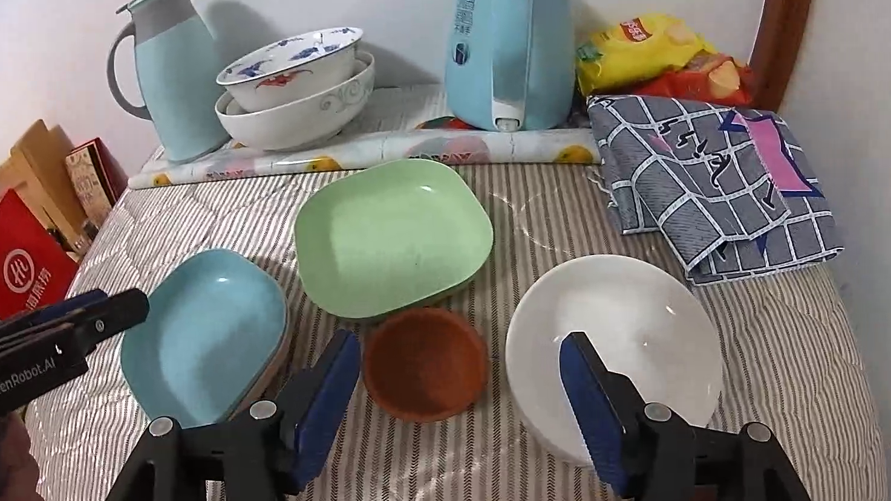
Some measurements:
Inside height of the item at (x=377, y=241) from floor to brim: 2.6 centimeters
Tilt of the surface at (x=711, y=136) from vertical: 47 deg
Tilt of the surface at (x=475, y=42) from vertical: 10 deg
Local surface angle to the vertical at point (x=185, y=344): 87 deg
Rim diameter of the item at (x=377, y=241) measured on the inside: 14.3 centimeters
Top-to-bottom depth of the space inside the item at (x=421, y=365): 1.9 centimeters
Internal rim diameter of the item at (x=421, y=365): 6.2 centimeters
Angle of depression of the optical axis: 51 deg
